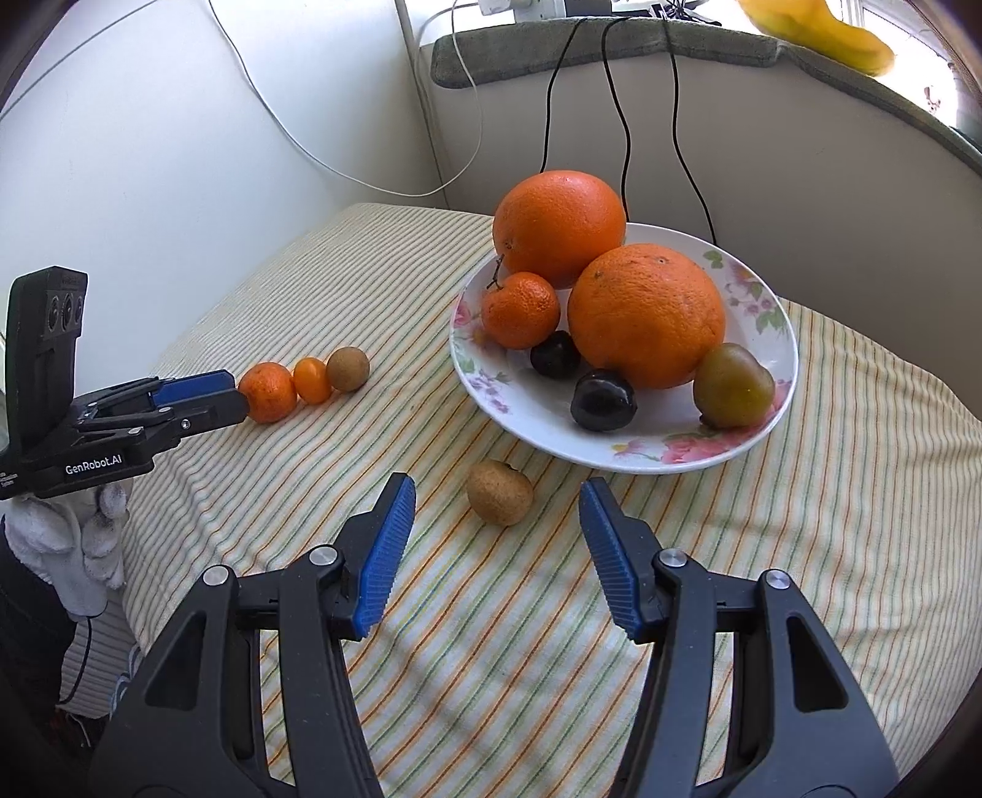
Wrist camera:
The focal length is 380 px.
If y coordinates were measured upward from the bottom edge of the photo, which of the stemmed mandarin located at <520, 310> or the lone brown fruit located at <499, 501> would have the smaller y?
Answer: the lone brown fruit
If a detector's box slid from the greenish-brown fruit located at <734, 385> onto the lone brown fruit located at <499, 501> by mistake, did it slide left or right?
Answer: left
In a 1x2 grid whose cells are indexed by decreasing x, which cell contains the greenish-brown fruit located at <734, 385>, column 1 or column 0?
Answer: column 0
Scanning this photo from top to bottom, which do you reach first, the lone brown fruit located at <499, 501> or the stemmed mandarin located at <520, 310>?
Answer: the stemmed mandarin
